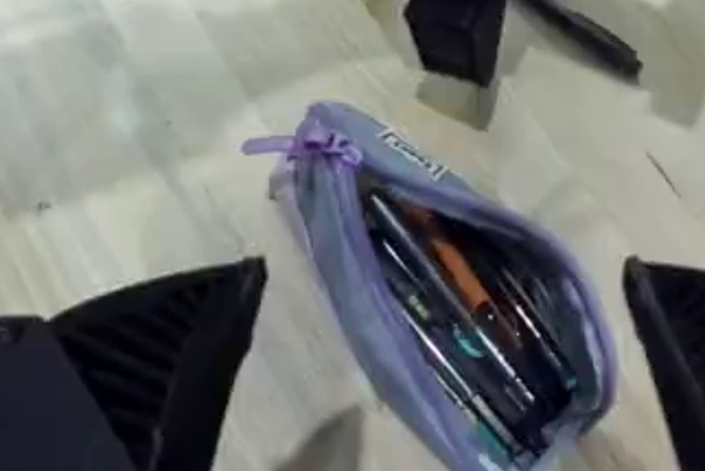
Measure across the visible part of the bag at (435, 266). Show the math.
True size ≈ 20.9 cm
Edge pixels: (325, 101), (555, 447)
Size in pixels = sqrt((555 - 325)^2 + (447 - 101)^2) = 415 px
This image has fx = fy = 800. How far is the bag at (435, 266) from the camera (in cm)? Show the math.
Distance = focal length * true size / size in pixels = 800 * 20.9 / 415 = 40.3 cm
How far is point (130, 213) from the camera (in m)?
0.452
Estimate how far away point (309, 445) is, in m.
0.420
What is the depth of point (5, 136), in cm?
46.2
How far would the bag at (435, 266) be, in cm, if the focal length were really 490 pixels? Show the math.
Distance = focal length * true size / size in pixels = 490 * 20.9 / 415 = 24.7 cm
